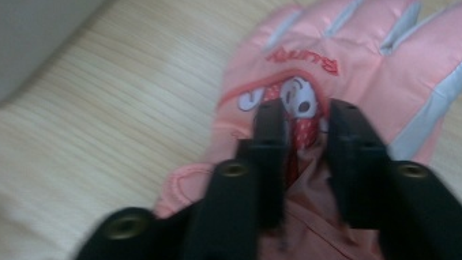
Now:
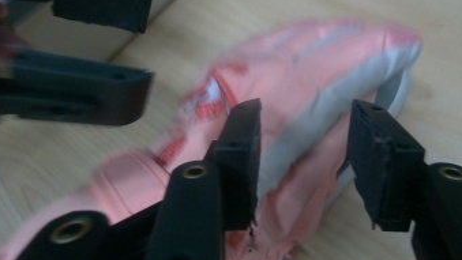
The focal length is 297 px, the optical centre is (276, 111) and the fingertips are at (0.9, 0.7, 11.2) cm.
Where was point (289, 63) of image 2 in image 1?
[378, 50]
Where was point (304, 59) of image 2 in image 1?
[397, 47]
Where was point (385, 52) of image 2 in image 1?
out of view
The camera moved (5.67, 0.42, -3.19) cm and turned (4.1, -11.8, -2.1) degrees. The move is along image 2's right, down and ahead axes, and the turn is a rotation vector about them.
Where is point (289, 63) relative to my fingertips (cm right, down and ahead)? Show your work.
In image 1: (378, 50)
Lens distortion: small
Corrected for the turn = (378, 50) rotated by (-4.1, 11.8, 2.1) degrees = (453, 72)
Disparity in x = 453 − 289 = 164 px
Pixels from centre = 453 − 276 = 177 px
Depth = (focal length × move right − pixels from centre × move ahead) ÷ disparity = (297 × 5.67 − 177 × (-3.19)) ÷ 164 = (1683.99 − (-564.63)) ÷ 164 = 2248.62 ÷ 164 = 13.7 cm
Right of the camera = (x − centre x) × depth ÷ focal length = (289 − 276) × 13.7 ÷ 297 = 0.6 cm
Down from the camera = (y − centre y) × depth ÷ focal length = (63 − 111) × 13.7 ÷ 297 = -2.2 cm
From the fingertips = (right, down, depth) − fingertips = (0.6, -2.2, 13.7) − (0.9, 0.7, 11.2) = (-0.3, -2.9, 2.5) cm
Is that point where the fingertips would close? no
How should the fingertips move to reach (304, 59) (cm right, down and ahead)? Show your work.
In image 1: (397, 47)
Lens distortion: small
Corrected for the turn = (397, 47) rotated by (-4.1, 11.8, 2.1) degrees = (476, 69)
Disparity in x = 476 − 304 = 172 px
Pixels from centre = 476 − 276 = 200 px
Depth = (focal length × move right − pixels from centre × move ahead) ÷ disparity = (297 × 5.67 − 200 × (-3.19)) ÷ 172 = (1683.99 − (-638)) ÷ 172 = 2321.99 ÷ 172 = 13.5 cm
Right of the camera = (x − centre x) × depth ÷ focal length = (304 − 276) × 13.5 ÷ 297 = 1.3 cm
Down from the camera = (y − centre y) × depth ÷ focal length = (59 − 111) × 13.5 ÷ 297 = -2.4 cm
From the fingertips = (right, down, depth) − fingertips = (1.3, -2.4, 13.5) − (0.9, 0.7, 11.2) = (0.4, -3.1, 2.3) cm
Is that point where the fingertips would close? no
